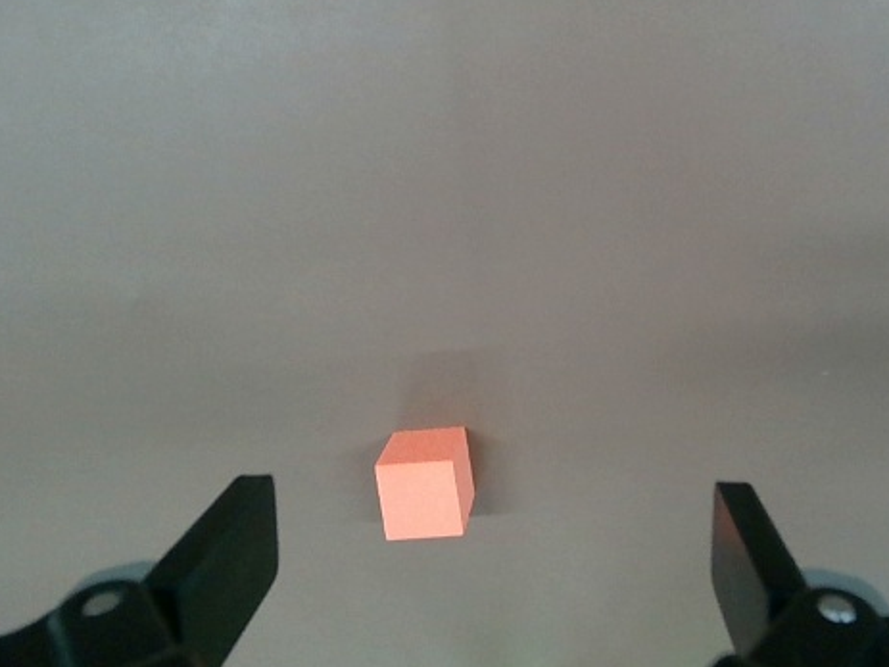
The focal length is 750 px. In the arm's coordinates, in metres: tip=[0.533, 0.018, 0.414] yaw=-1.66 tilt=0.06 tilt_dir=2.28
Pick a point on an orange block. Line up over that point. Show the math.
Orange block: at (423, 469)
Going straight down, the gripper lands at: (555, 213)
Offset right in the picture: about -0.099 m
Offset up in the picture: about -0.185 m
Picture right, in the arm's axes = (cos(yaw), sin(yaw)) = (cos(-1.66), sin(-1.66)) = (-0.089, -0.996)
Picture up, in the arm's axes = (-sin(yaw), cos(yaw)) = (0.996, -0.089)
Move = offset right * picture right + offset up * picture up = -0.099 * (-0.089, -0.996) + (-0.185) * (0.996, -0.089) = (-0.175, 0.115) m
Goal = tip + move = (0.533, 0.018) + (-0.175, 0.115) = (0.358, 0.133) m
Distance to move = sqrt((-0.175)^2 + 0.115^2) = 0.209 m
Lined up before the move (within 0.02 m)? 0.209 >= 0.02, so no
